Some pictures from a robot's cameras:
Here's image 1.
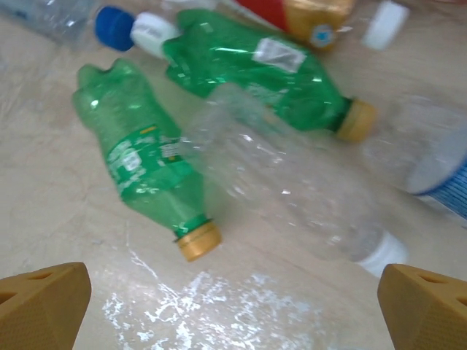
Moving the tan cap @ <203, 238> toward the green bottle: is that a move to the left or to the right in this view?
left
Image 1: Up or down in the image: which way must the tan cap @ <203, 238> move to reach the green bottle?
up
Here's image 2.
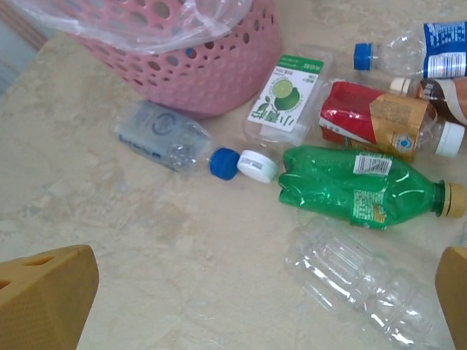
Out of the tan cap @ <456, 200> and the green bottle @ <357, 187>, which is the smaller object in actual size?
tan cap
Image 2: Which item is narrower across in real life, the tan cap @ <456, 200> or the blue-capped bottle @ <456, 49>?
tan cap
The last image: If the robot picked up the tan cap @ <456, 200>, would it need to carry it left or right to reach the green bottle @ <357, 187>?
left
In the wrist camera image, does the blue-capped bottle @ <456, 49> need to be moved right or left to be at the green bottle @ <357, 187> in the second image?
left
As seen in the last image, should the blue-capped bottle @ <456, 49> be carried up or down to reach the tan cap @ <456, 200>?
down
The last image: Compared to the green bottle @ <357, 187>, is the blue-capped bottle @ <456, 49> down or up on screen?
up
